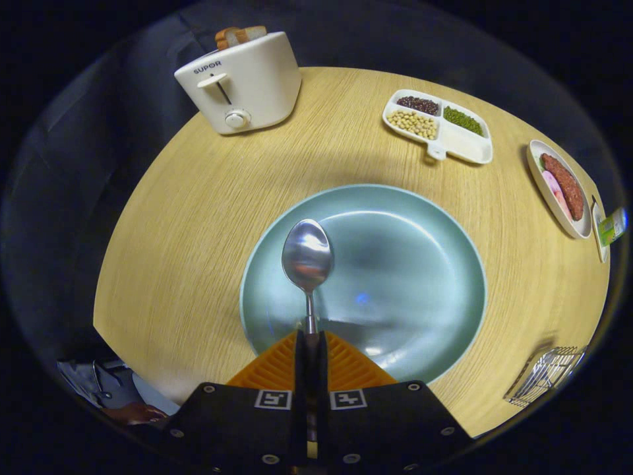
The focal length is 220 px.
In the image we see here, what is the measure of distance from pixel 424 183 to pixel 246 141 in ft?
0.796

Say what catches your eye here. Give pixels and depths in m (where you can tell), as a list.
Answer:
- white toaster (241,82)
- pale blue-green plate (412,264): 0.172 m
- wire cutlery holder (546,374)
- steel spoon (307,256): 0.165 m

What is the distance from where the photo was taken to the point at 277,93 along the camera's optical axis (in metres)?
0.208

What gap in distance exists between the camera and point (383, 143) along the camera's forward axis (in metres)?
0.235

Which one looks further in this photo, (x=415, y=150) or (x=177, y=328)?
(x=415, y=150)

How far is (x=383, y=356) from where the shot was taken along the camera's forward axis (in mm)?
150

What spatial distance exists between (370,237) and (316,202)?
5.8 centimetres

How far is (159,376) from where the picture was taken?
0.164m

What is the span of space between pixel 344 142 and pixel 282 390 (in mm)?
275

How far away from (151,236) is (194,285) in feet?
0.384

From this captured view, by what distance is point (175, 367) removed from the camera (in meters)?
0.170

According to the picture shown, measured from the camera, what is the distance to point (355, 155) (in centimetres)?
23.3

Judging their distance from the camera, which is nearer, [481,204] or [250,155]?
[481,204]

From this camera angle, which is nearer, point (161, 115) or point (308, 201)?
point (308, 201)

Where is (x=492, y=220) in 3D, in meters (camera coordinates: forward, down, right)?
(0.182, -0.024, 0.196)

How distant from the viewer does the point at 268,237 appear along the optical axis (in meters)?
0.173

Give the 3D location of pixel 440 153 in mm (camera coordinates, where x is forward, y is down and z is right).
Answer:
(194, -108, 136)

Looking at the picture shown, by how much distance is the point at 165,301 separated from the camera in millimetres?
200
